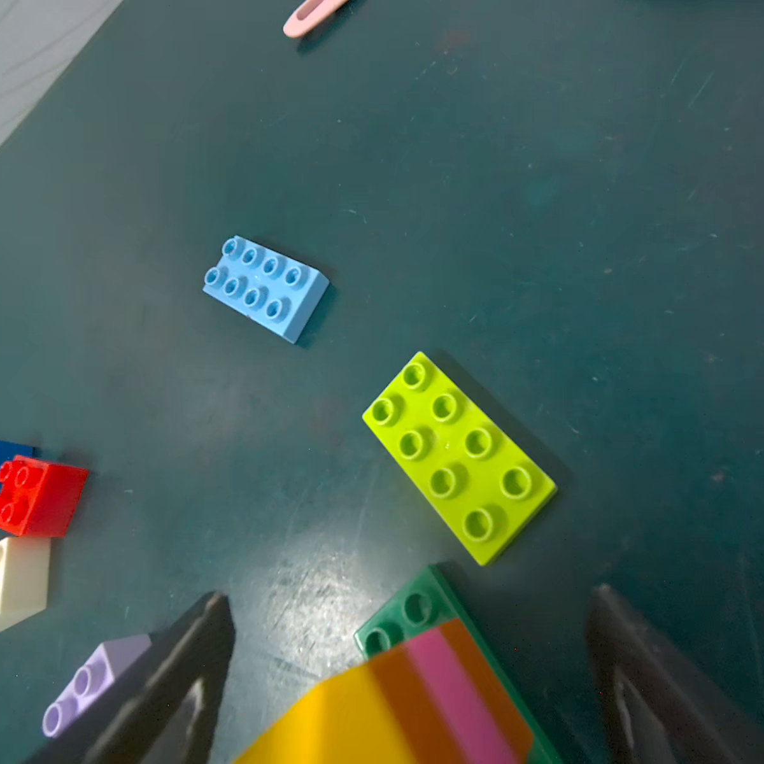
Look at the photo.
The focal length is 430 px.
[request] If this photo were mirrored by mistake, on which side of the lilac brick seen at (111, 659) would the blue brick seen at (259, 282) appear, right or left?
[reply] Left
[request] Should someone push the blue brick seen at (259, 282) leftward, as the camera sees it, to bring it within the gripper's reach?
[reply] No
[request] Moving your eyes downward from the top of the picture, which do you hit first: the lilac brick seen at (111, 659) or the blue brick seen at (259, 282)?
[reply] The blue brick
